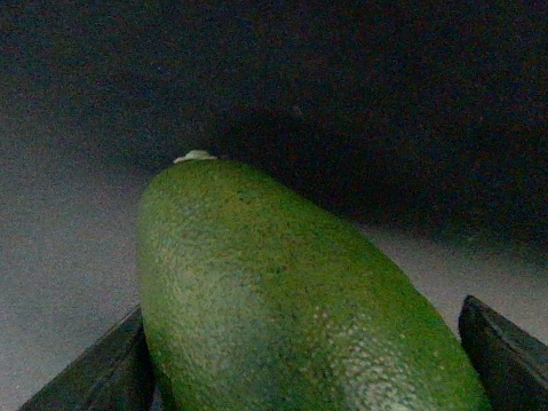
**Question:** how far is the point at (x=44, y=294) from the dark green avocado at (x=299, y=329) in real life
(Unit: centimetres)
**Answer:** 7.7 cm

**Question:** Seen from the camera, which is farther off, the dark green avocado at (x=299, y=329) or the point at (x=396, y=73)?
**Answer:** the point at (x=396, y=73)

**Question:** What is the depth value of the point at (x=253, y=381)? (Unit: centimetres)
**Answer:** 6.5 cm

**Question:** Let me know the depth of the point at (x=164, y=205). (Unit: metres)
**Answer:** 0.085 m

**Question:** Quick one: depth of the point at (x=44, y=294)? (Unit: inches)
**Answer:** 4.4 in

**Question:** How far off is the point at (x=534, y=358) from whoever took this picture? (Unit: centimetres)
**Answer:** 7.6 cm

